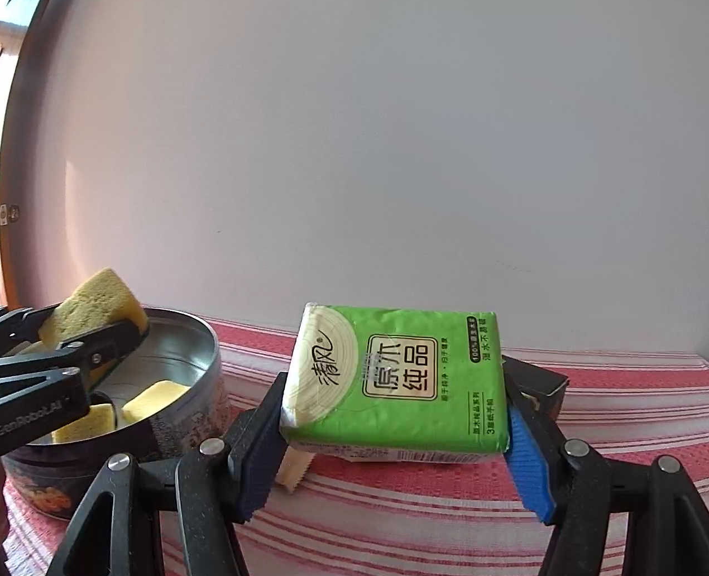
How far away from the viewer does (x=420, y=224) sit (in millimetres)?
425

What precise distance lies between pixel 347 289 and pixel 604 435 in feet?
1.19

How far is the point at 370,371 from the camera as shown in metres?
0.10

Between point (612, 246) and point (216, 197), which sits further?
point (216, 197)

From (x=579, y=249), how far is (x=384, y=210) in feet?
0.87

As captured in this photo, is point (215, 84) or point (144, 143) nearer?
point (215, 84)

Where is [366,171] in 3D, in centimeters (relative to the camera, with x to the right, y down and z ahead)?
(1.3, -14.9, 42.5)

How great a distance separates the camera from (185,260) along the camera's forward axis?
533 millimetres

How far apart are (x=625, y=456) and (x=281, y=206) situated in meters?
0.50

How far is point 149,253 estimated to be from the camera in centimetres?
55.2

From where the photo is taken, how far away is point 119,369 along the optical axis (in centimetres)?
33.7

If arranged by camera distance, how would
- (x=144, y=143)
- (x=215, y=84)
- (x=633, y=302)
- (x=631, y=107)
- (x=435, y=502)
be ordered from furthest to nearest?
(x=144, y=143) > (x=215, y=84) > (x=633, y=302) > (x=631, y=107) > (x=435, y=502)

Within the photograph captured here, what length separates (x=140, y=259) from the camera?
56.3 cm

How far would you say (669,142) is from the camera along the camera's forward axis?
299mm

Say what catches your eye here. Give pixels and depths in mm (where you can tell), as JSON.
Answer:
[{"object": "green tissue pack", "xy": [397, 378], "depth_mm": 97}, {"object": "tin", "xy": [187, 389]}]

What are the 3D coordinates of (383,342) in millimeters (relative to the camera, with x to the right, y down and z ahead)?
(9, 17, 106)

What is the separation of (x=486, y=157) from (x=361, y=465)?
14.44 inches

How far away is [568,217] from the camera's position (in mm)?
373
